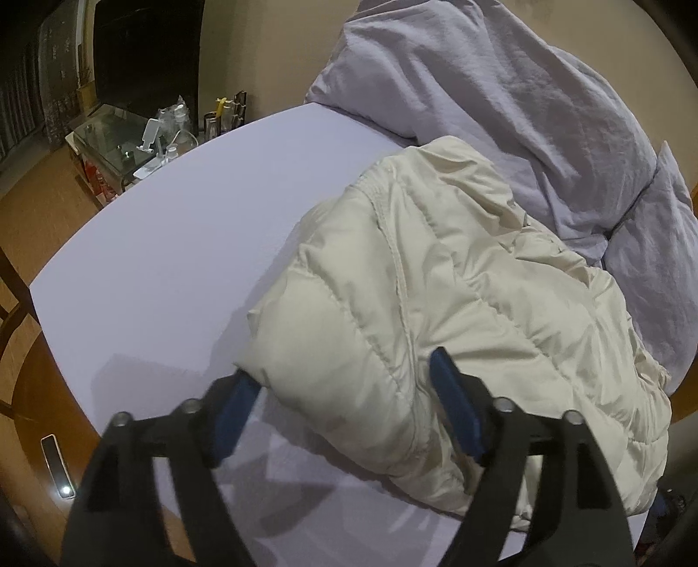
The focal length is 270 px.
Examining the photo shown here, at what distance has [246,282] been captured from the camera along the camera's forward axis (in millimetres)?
189

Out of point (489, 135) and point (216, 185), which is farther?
point (489, 135)

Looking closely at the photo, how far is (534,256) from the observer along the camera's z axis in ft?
0.583

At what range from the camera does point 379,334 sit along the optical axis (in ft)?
0.347

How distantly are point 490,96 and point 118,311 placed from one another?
503 mm

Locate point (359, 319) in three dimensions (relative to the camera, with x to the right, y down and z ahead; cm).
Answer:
(0.5, 1.4, 10.4)

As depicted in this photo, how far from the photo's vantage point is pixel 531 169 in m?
0.319

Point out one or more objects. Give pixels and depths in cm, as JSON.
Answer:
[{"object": "lavender bed sheet", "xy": [175, 271], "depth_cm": 18.3}, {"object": "cream puffer jacket", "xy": [458, 305], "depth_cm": 14.0}, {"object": "pillows", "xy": [502, 96], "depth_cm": 27.5}]

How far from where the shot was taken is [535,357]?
0.132 m

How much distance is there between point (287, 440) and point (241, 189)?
8.94 inches

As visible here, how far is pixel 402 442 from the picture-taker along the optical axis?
0.100 meters

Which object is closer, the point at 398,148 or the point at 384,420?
the point at 384,420

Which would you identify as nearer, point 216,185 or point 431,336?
point 431,336

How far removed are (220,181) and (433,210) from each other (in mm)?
214

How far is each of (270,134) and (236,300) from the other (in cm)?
25.7

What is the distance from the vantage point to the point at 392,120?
0.363m

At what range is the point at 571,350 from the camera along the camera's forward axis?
5.12 inches

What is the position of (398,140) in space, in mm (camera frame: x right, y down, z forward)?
(82, -233, 384)
